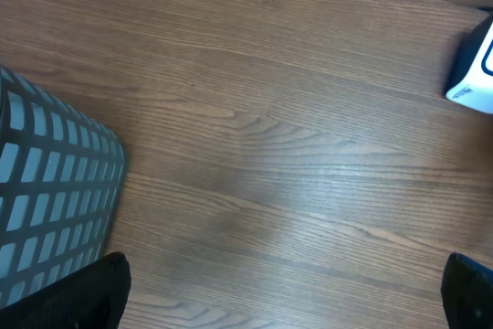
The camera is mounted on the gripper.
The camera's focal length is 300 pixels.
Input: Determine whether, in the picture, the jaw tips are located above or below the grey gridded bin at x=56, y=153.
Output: below
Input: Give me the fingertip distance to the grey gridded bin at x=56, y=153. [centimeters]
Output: 23.9 cm
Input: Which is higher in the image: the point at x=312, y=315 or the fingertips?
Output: the fingertips
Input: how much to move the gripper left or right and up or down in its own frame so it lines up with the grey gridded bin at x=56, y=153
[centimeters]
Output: 18.5 cm left; 2.5 cm down
